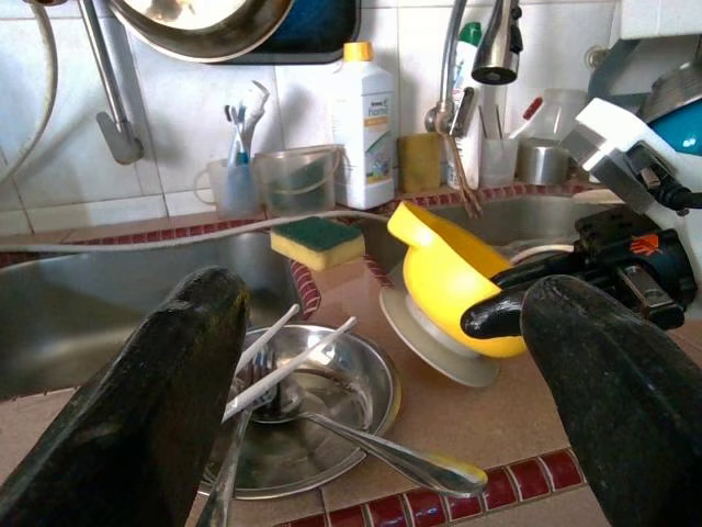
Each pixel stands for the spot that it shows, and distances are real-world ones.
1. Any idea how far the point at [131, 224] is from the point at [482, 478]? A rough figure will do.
24 inches.
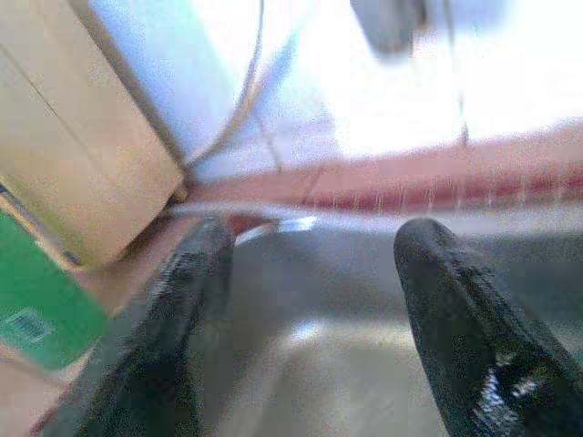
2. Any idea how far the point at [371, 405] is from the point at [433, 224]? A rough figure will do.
11 inches.
